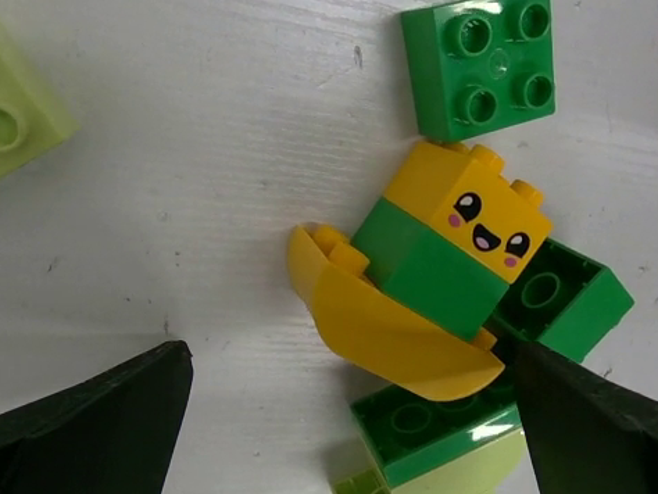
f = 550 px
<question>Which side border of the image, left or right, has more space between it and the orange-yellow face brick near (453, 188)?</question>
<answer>Left</answer>
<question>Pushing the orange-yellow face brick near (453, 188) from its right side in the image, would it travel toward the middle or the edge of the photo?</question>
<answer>The middle</answer>
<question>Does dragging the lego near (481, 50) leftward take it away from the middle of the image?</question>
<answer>No</answer>
